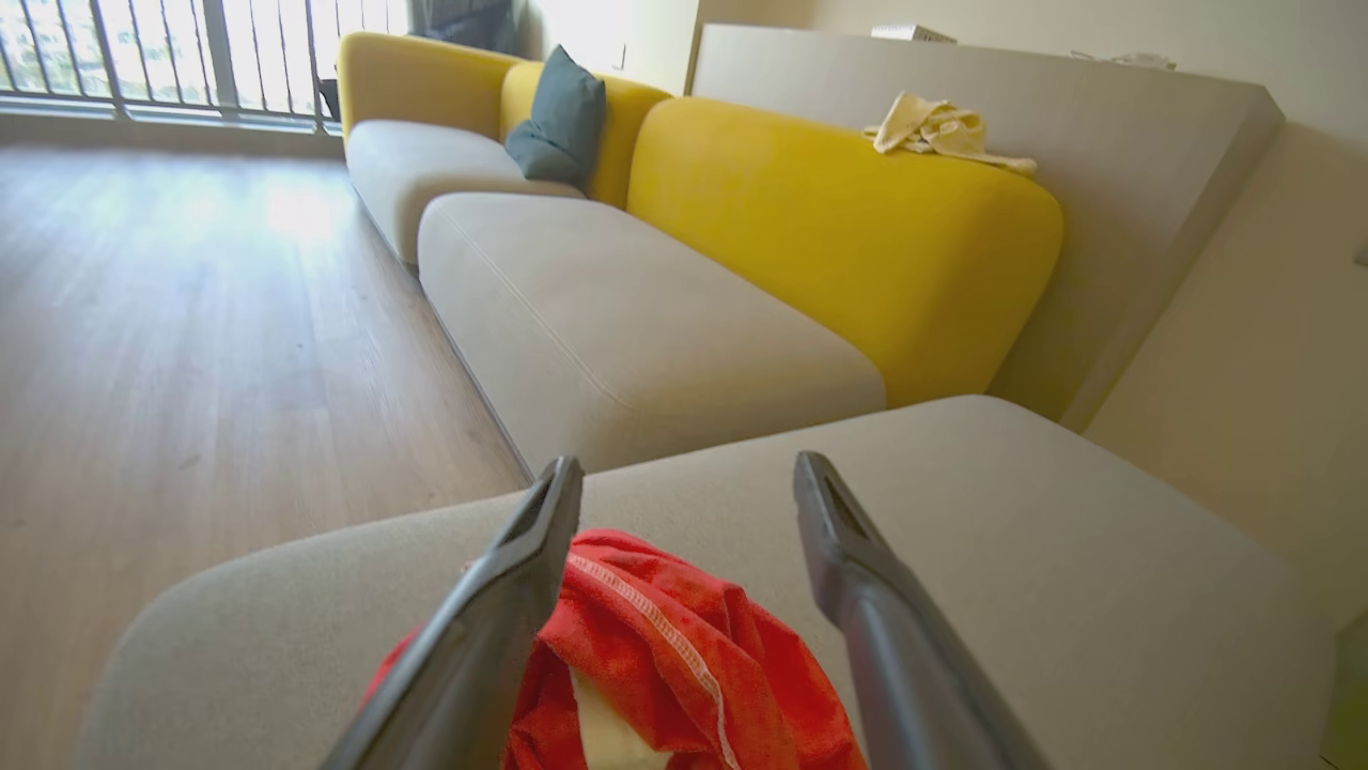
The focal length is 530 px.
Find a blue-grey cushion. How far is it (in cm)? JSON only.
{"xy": [553, 140], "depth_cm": 154.1}
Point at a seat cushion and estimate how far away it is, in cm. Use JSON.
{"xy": [643, 362], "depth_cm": 68.8}
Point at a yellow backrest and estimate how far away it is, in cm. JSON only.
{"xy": [900, 242], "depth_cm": 85.9}
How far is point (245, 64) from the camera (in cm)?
244.2
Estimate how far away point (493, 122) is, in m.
2.159
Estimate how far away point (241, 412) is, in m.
0.980
